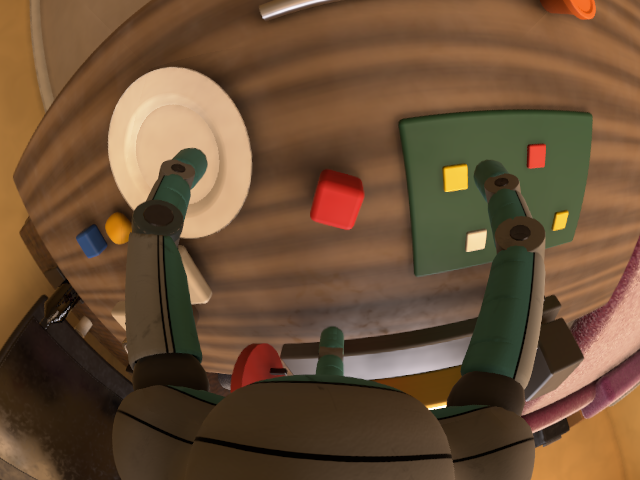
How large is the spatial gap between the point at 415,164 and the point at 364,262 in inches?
4.71

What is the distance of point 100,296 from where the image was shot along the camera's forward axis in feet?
1.277

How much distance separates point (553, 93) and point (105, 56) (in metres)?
0.467

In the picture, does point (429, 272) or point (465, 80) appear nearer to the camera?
point (465, 80)

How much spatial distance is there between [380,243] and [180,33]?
28.8 centimetres

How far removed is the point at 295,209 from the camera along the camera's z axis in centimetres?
24.3

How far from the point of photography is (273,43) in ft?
0.520

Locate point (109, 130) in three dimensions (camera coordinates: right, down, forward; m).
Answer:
(-0.224, -0.117, 0.185)

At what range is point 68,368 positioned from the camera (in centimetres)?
60.6

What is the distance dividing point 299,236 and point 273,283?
7.8 cm

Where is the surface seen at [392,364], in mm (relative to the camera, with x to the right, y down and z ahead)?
(81, 139, 251)

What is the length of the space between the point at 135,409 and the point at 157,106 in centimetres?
24.9

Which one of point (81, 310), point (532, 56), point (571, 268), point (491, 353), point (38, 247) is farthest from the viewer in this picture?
point (81, 310)

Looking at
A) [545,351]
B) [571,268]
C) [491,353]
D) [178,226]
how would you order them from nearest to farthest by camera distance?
[491,353] → [178,226] → [545,351] → [571,268]

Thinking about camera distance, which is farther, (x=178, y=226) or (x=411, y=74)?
(x=411, y=74)

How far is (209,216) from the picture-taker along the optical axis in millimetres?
238

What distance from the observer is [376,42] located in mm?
152

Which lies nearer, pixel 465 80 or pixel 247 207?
pixel 465 80

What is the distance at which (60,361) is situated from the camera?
1.897 ft

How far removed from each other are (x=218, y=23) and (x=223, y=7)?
0.052ft

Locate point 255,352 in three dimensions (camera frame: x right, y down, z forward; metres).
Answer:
(-0.076, 0.132, 0.270)

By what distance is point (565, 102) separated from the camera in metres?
0.141

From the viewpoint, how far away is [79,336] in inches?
28.69
